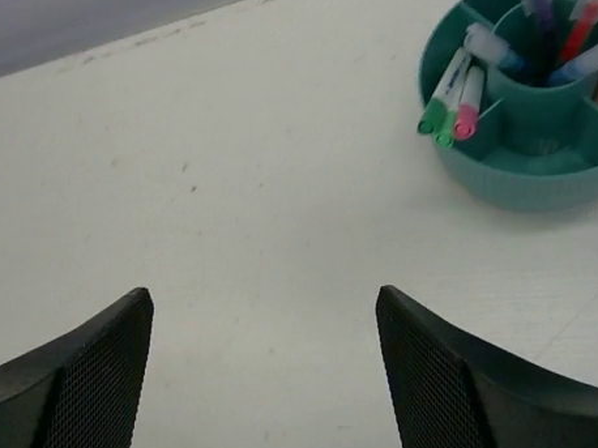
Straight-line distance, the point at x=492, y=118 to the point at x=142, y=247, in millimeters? approx. 332 millimeters
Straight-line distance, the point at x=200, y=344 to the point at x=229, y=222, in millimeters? approx. 112 millimeters
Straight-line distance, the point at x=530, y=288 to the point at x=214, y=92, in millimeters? approx. 341 millimeters
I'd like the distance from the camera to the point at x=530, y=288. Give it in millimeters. approx. 375 millimeters
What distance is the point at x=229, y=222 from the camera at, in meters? approx. 0.471 meters
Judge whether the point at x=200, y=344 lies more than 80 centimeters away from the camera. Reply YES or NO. NO
